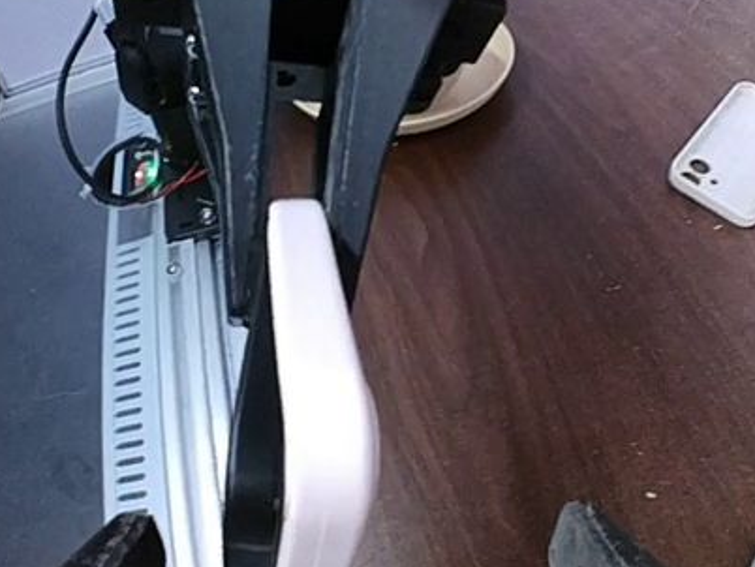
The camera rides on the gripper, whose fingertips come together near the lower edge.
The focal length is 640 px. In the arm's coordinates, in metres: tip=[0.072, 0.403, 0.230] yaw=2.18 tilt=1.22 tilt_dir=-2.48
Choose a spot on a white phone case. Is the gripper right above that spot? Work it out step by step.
White phone case: pixel (323, 365)
Spot straight below the gripper: (357, 550)
Gap right in the image ≈ 0.001 m
Gap up in the image ≈ 0.016 m
Image right, in the arm's axes = (cos(yaw), sin(yaw)) = (cos(2.18), sin(2.18)) = (-0.572, 0.820)
Image up, in the arm's axes = (-sin(yaw), cos(yaw)) = (-0.820, -0.572)
Move = gap right × image right + gap up × image up = 0.001 × (-0.572, 0.820) + 0.016 × (-0.820, -0.572) = (-0.014, -0.008) m
Target = tip + move = (0.072, 0.403) + (-0.014, -0.008) = (0.058, 0.395) m
Distance to move = √((-0.014)² + (-0.008)²) = 0.016 m
Lined up (within 0.02 m)? 0.016 < 0.02, so yes
